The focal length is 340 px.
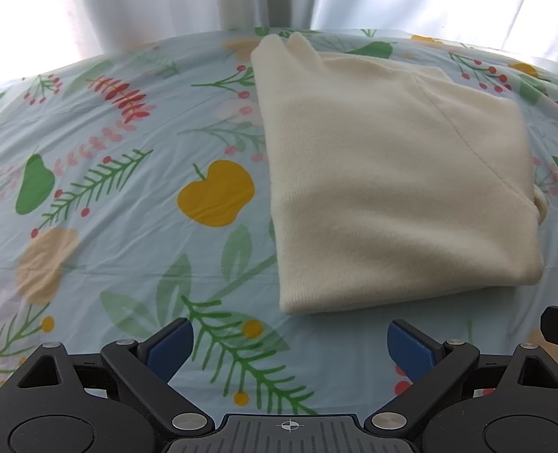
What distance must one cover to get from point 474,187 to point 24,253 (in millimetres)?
397

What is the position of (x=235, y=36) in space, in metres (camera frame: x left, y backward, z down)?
(0.061, -0.410, -0.261)

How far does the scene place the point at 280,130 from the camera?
0.248m

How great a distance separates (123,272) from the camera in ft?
0.818

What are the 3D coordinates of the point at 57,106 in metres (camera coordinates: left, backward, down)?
(0.296, -0.362, -0.163)

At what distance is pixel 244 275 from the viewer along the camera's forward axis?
243mm

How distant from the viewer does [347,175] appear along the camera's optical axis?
22.1cm

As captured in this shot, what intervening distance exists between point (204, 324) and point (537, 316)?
0.860ft

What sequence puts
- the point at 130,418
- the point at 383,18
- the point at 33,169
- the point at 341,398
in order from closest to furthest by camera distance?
1. the point at 130,418
2. the point at 341,398
3. the point at 33,169
4. the point at 383,18

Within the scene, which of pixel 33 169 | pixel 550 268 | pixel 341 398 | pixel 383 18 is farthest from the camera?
pixel 383 18

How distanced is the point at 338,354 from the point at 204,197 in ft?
0.542

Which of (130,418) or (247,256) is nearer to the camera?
(130,418)

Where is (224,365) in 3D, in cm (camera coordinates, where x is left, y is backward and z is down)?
(3.7, -21.1, 9.2)

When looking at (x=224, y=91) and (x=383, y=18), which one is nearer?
(x=224, y=91)

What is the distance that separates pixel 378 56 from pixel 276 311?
33.3cm

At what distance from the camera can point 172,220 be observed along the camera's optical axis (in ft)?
0.888

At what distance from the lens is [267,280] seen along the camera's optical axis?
0.786 feet

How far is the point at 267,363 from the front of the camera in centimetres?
21.1

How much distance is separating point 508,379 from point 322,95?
0.247 m

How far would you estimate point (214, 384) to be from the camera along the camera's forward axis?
20.4cm

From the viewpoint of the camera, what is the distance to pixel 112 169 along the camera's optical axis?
0.305 m

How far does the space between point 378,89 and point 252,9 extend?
264 millimetres

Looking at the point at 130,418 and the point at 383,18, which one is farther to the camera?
the point at 383,18
